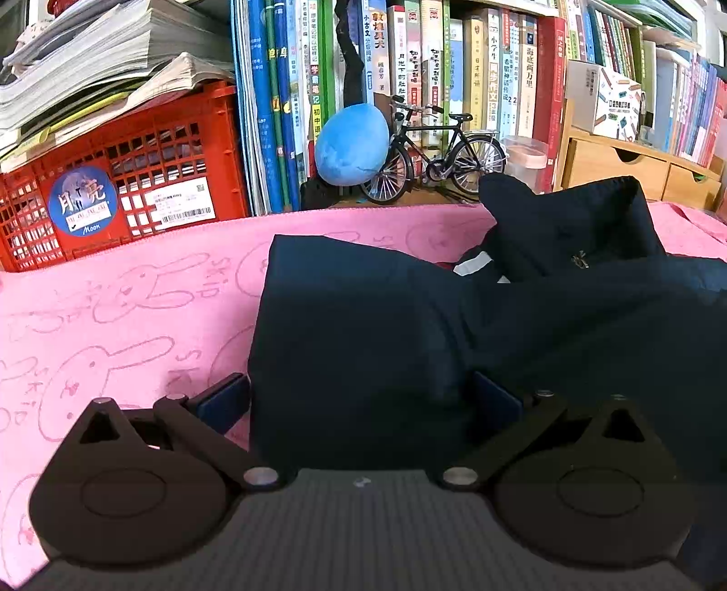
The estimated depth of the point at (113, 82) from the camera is 0.149 m.
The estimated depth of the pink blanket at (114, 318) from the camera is 0.191 m.
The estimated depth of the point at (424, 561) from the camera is 0.038 m.
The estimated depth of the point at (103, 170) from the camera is 0.235 m.
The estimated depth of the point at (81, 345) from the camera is 0.170 m.
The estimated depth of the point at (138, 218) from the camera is 0.272 m.
